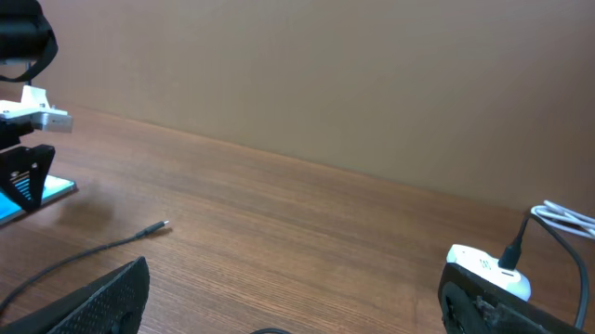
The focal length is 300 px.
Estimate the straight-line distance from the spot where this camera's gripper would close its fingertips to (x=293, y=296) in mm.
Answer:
246

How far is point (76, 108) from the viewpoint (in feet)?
2.440

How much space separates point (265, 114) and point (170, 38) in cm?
25.3

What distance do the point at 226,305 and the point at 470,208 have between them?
474 mm

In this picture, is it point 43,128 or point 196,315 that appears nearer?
point 196,315

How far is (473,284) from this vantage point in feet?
0.255

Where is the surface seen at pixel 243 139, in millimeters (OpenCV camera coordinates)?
(-114, -59, 670)

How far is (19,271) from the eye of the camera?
0.298m

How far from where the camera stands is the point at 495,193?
57.3cm

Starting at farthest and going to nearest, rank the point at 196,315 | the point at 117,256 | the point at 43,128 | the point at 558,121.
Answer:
1. the point at 558,121
2. the point at 43,128
3. the point at 117,256
4. the point at 196,315

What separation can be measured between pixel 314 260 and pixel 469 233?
0.274 meters

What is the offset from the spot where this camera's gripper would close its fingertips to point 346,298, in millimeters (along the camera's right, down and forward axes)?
(56, 109, 231)

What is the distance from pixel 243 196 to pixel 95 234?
0.203 meters

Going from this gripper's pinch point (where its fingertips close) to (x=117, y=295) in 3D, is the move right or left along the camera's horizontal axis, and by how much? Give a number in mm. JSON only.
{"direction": "left", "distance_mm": 46}

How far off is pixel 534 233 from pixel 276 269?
45.1cm

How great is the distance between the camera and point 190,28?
0.605 meters

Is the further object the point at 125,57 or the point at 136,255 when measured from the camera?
the point at 125,57

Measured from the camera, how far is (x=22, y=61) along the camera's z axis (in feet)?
1.074

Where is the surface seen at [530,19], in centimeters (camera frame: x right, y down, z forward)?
(36.5, -22.8, 46.1)

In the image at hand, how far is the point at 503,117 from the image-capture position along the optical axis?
52.1 cm

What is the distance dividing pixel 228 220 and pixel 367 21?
1.330 feet

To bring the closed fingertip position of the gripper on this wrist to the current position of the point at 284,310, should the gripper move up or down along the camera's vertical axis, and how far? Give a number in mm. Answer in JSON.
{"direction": "down", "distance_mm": 110}

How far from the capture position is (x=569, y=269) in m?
0.426

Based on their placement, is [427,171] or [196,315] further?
[427,171]

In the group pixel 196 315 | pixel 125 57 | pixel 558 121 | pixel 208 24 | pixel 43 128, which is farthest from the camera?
pixel 125 57

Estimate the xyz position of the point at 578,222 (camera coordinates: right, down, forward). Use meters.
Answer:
(0.495, 0.098, 0.521)

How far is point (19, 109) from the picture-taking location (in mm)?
347
